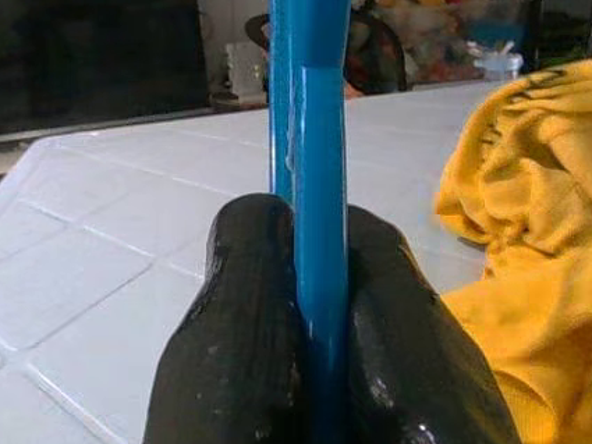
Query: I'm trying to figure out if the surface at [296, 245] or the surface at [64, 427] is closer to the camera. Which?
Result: the surface at [296, 245]
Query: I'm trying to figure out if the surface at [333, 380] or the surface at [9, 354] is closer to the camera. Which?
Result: the surface at [333, 380]
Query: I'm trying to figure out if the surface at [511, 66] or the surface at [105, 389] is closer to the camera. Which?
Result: the surface at [105, 389]
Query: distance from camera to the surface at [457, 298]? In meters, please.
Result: roughly 0.233 m
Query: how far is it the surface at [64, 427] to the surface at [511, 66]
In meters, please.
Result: roughly 1.305 m
